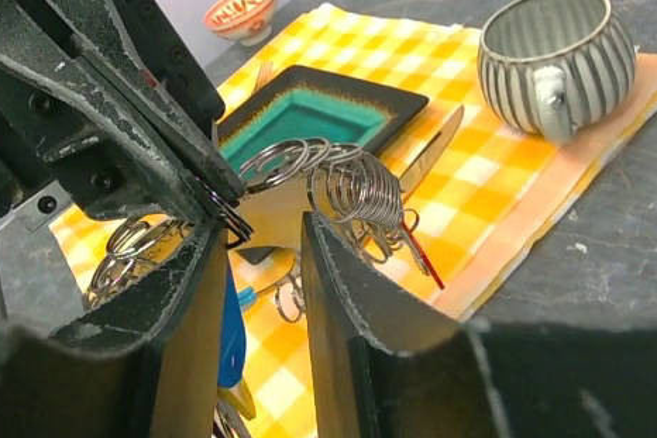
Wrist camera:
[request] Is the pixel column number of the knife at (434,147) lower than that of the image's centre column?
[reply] No
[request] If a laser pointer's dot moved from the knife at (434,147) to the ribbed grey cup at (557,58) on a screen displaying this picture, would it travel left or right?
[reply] Right
